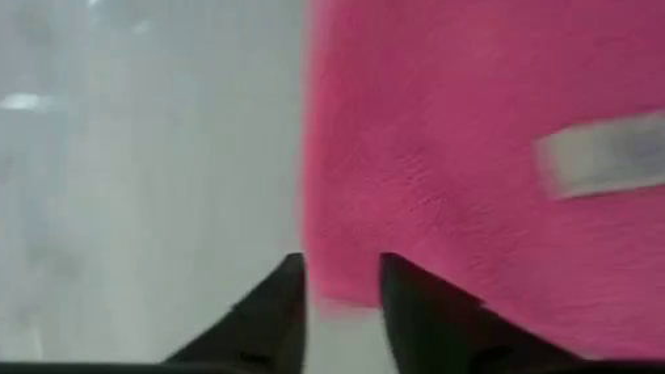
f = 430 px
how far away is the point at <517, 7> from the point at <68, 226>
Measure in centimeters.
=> approx. 28.1 cm
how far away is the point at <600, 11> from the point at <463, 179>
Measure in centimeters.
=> approx. 6.2 cm
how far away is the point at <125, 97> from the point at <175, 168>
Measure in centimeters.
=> approx. 4.7 cm
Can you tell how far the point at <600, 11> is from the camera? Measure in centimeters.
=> approx. 12.9 cm
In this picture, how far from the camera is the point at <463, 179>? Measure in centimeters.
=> approx. 15.5 cm
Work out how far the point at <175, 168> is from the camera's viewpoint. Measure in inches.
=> approx. 8.5 in
